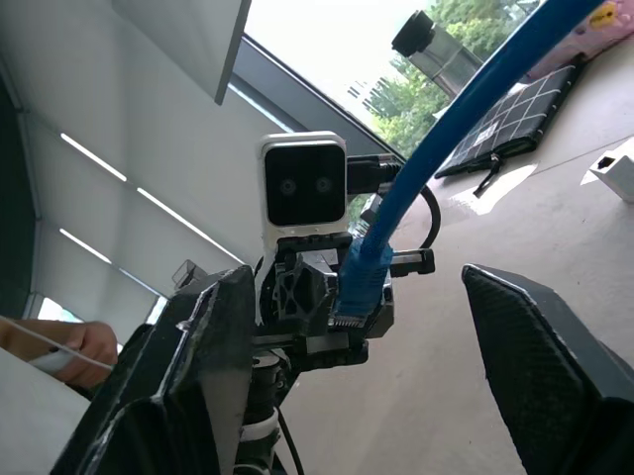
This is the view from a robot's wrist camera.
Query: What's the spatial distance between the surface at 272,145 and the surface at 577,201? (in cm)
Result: 26.6 cm
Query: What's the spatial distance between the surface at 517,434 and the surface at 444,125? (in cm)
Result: 6.2 cm
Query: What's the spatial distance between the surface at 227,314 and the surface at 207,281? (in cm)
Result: 0.8 cm
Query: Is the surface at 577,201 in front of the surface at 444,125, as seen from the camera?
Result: no
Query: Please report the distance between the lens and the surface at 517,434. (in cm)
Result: 7.7 cm
